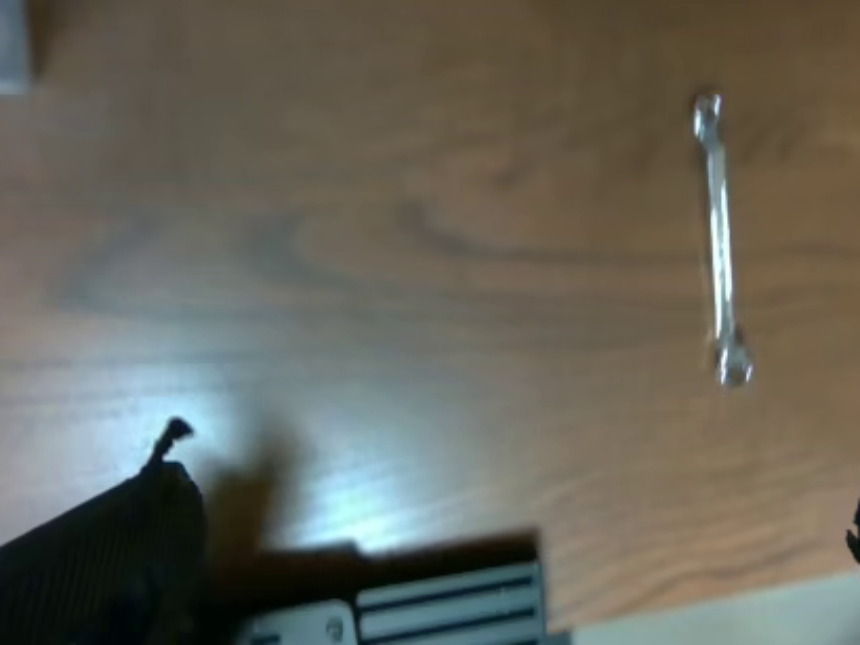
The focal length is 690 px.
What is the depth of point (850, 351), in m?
0.416
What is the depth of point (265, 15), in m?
0.330
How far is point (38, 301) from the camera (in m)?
0.332
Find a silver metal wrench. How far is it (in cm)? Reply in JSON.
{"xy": [728, 337], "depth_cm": 39.4}
